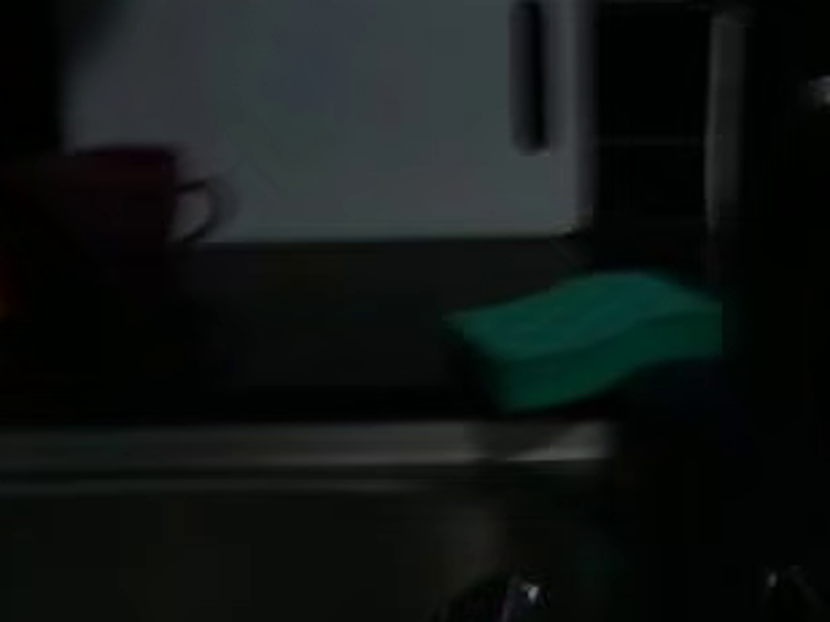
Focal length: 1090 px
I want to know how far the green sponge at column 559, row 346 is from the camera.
443 millimeters
